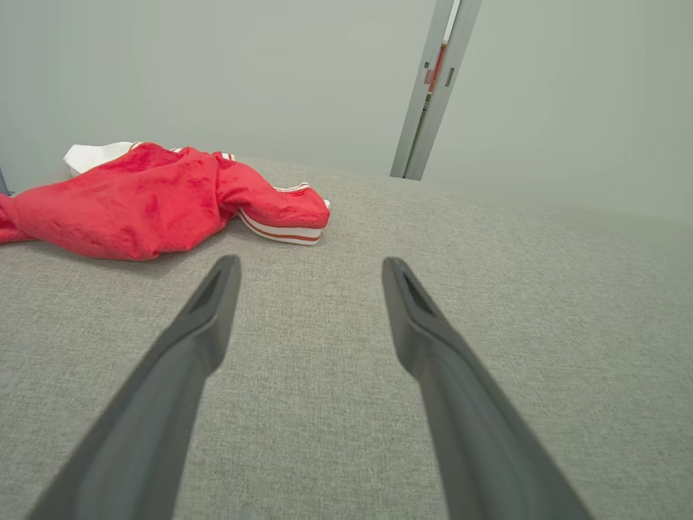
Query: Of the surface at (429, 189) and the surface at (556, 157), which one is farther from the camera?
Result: surface at (556, 157)
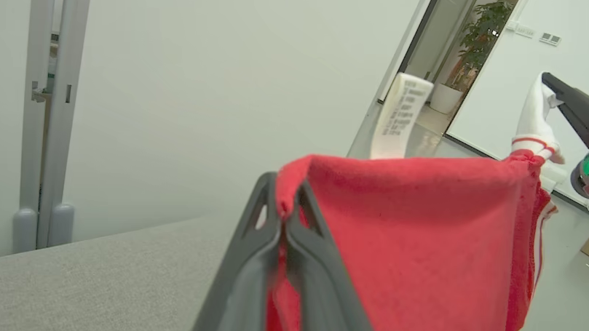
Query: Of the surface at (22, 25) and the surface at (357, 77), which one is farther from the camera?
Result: surface at (357, 77)
